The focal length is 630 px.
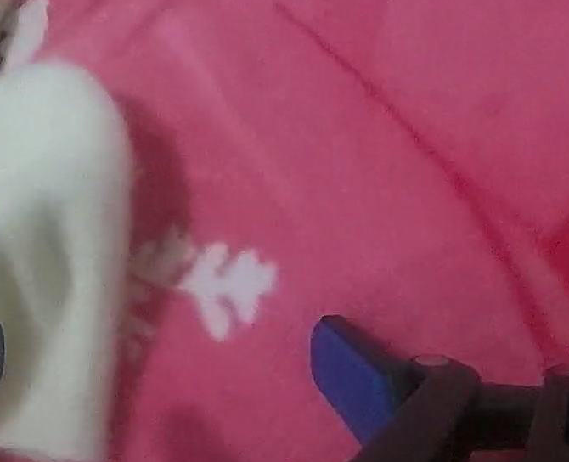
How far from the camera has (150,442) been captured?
17.7cm

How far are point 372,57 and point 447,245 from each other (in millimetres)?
77

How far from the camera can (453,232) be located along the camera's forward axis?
0.156 metres

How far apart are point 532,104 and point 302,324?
0.086 m

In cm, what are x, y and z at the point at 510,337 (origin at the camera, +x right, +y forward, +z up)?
(5.2, 13.6, -2.4)

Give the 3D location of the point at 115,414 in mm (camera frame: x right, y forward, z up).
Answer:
(-51, 187, -58)

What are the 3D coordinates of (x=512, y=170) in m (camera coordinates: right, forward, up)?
(0.059, 0.155, 0.015)

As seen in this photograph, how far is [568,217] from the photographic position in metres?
0.140

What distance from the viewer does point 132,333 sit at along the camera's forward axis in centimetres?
19.9

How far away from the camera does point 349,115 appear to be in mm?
194

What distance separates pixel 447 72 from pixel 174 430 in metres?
0.132

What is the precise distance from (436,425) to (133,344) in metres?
0.136

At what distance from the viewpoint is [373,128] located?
187mm

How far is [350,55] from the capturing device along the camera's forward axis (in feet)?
0.679

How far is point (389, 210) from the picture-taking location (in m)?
0.170

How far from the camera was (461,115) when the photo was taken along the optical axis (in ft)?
0.563

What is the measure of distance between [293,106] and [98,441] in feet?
0.411
